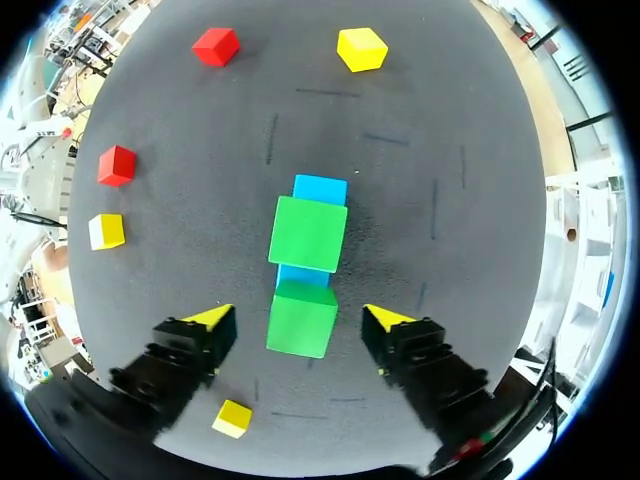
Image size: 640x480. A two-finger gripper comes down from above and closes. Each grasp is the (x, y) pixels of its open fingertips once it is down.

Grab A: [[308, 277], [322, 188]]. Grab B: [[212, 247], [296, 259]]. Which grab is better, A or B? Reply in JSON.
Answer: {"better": "A", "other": "finger_hits_object"}

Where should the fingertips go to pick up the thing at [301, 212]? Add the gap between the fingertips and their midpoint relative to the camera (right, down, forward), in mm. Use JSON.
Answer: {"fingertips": [[264, 224], [355, 239]], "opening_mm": 53, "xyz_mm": [2, -1, 119]}

